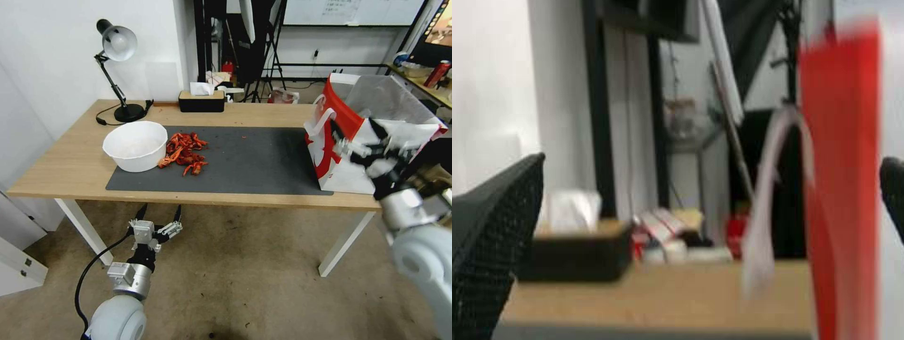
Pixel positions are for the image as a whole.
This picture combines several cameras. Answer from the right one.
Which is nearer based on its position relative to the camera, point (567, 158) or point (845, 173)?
point (845, 173)

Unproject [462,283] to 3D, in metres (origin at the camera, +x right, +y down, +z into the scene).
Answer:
(-0.042, 0.017, 0.078)

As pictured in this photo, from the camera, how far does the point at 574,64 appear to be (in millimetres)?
1029

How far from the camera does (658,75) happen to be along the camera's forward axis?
1.46 metres

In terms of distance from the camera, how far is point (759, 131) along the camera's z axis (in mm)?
2664

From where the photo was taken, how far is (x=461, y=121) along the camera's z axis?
932 millimetres

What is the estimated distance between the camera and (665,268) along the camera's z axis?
2.709ft

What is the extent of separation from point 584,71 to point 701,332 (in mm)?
666

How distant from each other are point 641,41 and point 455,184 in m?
0.67

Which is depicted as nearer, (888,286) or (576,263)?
(888,286)

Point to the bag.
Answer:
(846, 206)

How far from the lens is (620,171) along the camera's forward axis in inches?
45.92

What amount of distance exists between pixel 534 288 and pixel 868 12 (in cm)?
216.3

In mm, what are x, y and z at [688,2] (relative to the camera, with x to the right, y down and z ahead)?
(35, -450, 1441)

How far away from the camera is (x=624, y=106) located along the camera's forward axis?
119.3cm

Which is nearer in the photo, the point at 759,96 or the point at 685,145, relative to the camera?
the point at 685,145

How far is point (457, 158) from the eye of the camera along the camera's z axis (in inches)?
37.40
